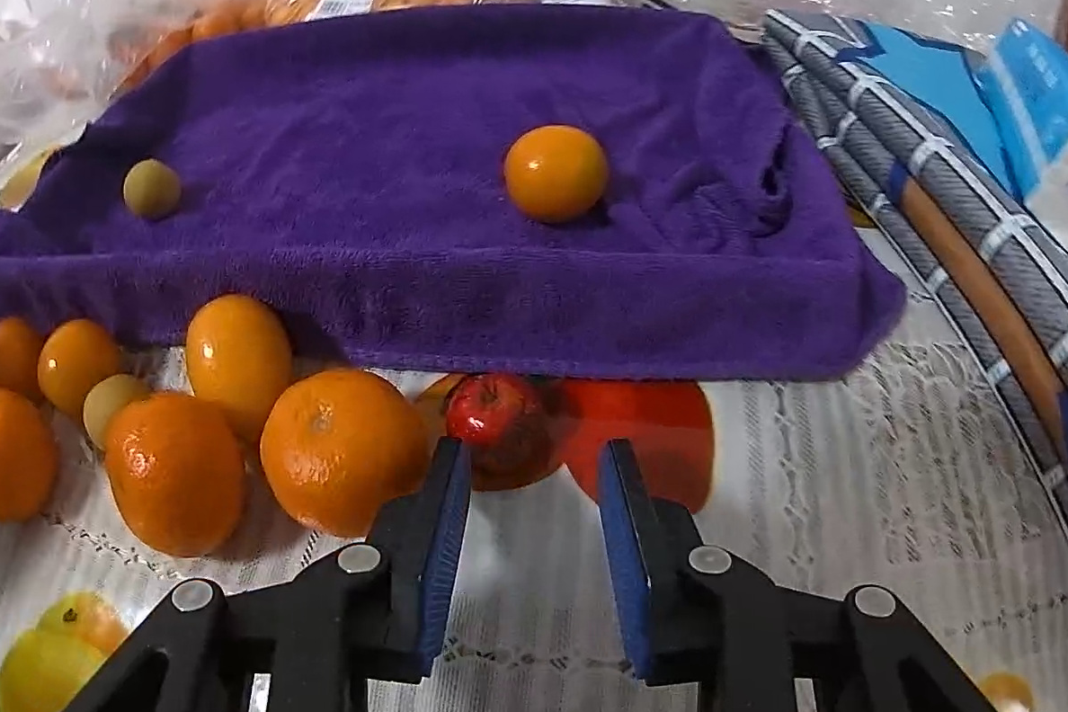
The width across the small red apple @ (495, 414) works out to 0.024 m.
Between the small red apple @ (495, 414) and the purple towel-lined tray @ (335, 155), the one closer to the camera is the small red apple.
